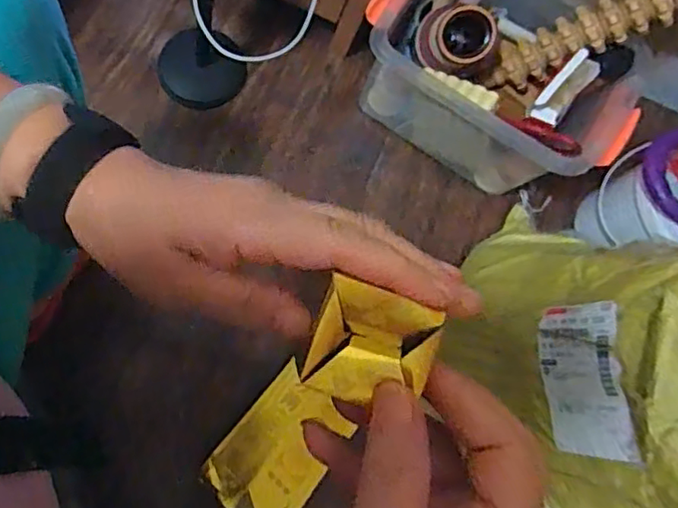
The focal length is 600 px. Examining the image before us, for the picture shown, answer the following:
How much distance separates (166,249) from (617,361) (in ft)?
1.411

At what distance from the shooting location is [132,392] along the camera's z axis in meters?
0.668

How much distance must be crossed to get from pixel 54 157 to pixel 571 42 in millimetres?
609

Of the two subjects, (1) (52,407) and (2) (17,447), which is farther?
(1) (52,407)

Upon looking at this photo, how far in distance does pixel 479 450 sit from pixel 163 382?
0.529 m

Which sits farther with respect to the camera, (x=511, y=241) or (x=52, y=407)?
(x=511, y=241)

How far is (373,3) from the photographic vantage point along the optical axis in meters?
0.702

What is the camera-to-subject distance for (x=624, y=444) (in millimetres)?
547

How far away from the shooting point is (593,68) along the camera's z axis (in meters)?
0.706

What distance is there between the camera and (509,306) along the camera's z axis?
2.194ft

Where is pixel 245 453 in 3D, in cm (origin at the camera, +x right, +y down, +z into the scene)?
(-10.5, 20.7, 63.9)

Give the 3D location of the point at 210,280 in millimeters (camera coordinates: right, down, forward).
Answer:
(-51, 10, 225)

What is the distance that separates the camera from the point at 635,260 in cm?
59.1

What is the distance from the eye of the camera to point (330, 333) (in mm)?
223

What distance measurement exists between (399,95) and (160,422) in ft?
1.616

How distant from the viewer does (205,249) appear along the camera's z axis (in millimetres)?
222

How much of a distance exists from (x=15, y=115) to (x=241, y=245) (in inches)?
4.81

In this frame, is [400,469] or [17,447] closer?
[400,469]

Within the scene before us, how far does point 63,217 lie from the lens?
241 millimetres

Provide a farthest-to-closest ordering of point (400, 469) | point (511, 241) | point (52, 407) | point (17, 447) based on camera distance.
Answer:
point (511, 241) → point (52, 407) → point (17, 447) → point (400, 469)

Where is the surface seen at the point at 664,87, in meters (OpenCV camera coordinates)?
(0.406, -0.223, 0.883)

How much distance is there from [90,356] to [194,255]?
1.680 ft

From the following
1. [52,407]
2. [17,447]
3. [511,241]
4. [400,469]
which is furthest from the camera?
[511,241]
